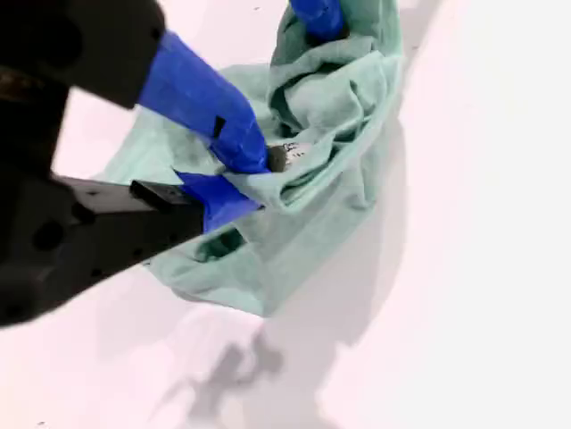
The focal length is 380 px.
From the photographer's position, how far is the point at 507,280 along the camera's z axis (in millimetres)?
144

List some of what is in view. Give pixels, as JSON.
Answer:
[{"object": "t-shirt", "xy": [293, 214]}]

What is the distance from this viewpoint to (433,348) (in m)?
0.15

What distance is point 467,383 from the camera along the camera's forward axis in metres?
0.15

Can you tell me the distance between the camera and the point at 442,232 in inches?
6.28

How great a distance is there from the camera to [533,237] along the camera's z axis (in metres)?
0.14

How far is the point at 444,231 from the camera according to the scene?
159mm

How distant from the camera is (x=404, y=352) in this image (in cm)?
15.8
